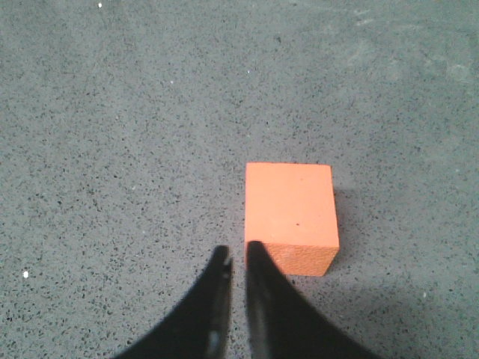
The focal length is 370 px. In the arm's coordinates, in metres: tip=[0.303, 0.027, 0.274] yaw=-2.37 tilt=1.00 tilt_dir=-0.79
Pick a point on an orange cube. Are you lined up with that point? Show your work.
Orange cube: pixel (290, 197)
Spot straight below the gripper: (246, 271)
Offset right in the picture ≈ 0.030 m
Offset up in the picture ≈ 0.090 m
Picture right, in the arm's axes = (cos(yaw), sin(yaw)) = (cos(-2.37), sin(-2.37)) = (-0.717, -0.697)
Picture up, in the arm's axes = (-sin(yaw), cos(yaw)) = (0.697, -0.717)
Move = offset right × picture right + offset up × picture up = 0.030 × (-0.717, -0.697) + 0.090 × (0.697, -0.717) = (0.041, -0.085) m
Target = tip + move = (0.303, 0.027) + (0.041, -0.085) = (0.344, -0.058) m
Distance to move = √(0.041² + (-0.085)²) = 0.094 m
Lined up (within 0.02 m)? 0.094 ≥ 0.02, so no
